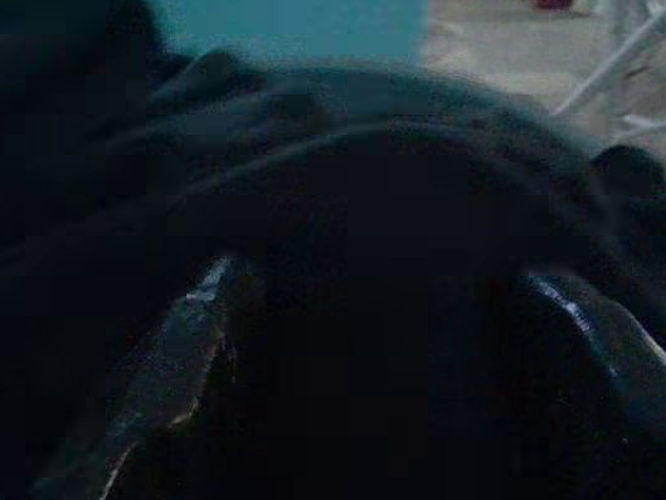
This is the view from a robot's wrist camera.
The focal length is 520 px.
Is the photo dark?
Yes, most of it is very dark.

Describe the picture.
A dim, blurry close view shows two gripper fingers in front of a large dark mass that looks like fabric, with a teal area and a paler background at the top.

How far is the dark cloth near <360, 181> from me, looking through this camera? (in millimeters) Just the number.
108

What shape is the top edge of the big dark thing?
Curved, like an arch.

